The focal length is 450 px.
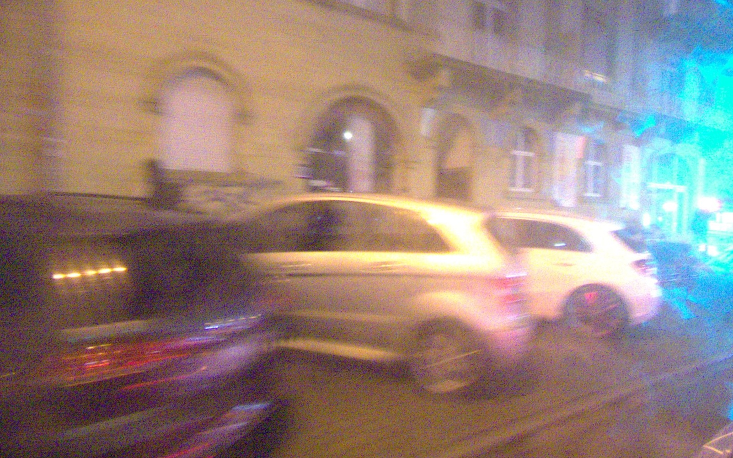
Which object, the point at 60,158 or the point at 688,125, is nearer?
the point at 60,158

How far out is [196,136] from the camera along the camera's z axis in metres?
8.41

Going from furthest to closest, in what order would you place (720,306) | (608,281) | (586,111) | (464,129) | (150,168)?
(586,111)
(464,129)
(720,306)
(150,168)
(608,281)

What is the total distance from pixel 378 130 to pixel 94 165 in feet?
25.4

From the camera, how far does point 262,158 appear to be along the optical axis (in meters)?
8.92

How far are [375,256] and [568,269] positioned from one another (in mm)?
2852

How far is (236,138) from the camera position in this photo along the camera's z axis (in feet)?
28.9

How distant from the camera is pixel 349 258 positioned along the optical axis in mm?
3898

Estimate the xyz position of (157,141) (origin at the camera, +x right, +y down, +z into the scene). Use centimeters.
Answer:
(-368, -147, 786)

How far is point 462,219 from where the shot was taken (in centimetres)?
374

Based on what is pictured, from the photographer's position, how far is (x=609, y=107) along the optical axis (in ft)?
47.5

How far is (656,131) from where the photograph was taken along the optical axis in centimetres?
1603

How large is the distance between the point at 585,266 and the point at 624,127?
12.6 meters

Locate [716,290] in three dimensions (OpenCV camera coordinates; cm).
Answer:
(648, 110, 862)

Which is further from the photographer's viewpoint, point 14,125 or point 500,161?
point 500,161

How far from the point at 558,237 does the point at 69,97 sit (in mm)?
7552

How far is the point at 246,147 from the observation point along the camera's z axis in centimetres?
872

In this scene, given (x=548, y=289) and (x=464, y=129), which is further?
(x=464, y=129)

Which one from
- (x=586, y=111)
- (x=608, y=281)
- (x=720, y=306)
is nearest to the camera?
(x=608, y=281)

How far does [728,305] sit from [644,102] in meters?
10.6

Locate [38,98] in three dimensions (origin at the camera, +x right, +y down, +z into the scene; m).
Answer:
(-5.02, -1.91, 6.77)

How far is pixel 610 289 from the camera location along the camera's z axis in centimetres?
530

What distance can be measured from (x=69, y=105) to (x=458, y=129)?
9206 mm
